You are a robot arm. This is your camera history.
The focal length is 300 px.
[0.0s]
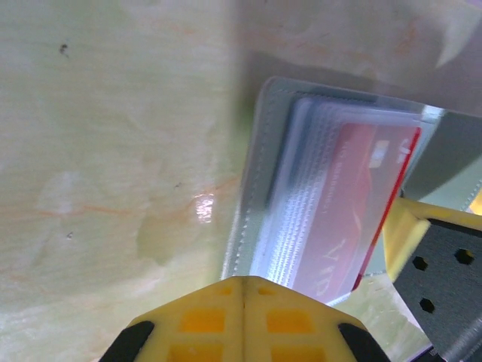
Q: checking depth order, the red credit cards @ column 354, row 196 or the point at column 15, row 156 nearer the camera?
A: point at column 15, row 156
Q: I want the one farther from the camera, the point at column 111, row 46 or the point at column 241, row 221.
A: point at column 241, row 221
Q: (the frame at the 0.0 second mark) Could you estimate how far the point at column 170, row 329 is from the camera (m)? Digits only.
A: 0.062
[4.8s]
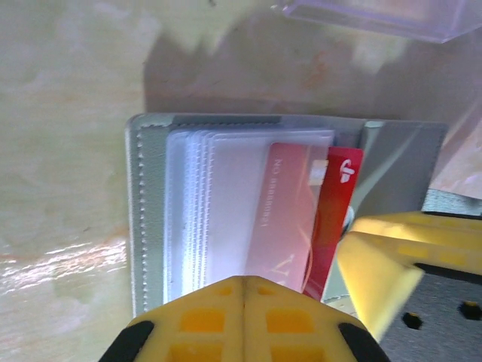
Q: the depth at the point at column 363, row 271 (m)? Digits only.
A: 0.117
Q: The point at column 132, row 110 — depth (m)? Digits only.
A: 0.092
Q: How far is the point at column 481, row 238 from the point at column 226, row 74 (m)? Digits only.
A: 0.121
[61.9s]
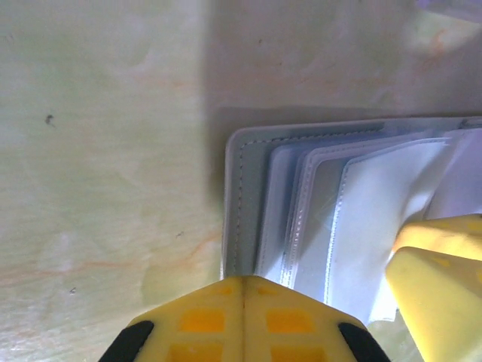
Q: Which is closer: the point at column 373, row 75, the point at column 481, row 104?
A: point at column 373, row 75
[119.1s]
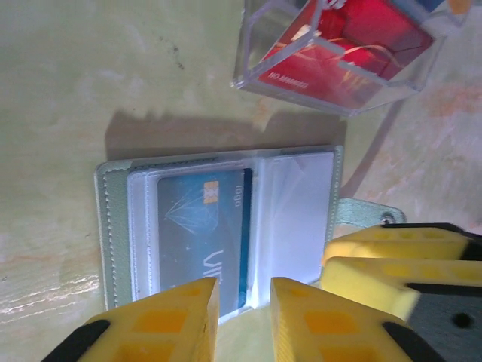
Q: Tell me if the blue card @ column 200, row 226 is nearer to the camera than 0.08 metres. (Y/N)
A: N.
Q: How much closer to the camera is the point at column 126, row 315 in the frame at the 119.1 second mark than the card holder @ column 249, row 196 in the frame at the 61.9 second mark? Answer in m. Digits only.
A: 0.020
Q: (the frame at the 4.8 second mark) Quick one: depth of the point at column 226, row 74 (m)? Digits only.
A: 0.102
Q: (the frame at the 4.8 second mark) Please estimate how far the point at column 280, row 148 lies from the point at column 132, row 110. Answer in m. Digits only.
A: 0.051
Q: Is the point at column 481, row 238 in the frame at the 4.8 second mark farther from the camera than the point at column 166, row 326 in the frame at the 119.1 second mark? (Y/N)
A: Y.
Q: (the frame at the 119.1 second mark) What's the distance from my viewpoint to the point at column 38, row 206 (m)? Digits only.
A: 0.111
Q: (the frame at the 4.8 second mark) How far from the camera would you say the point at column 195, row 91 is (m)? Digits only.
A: 0.099
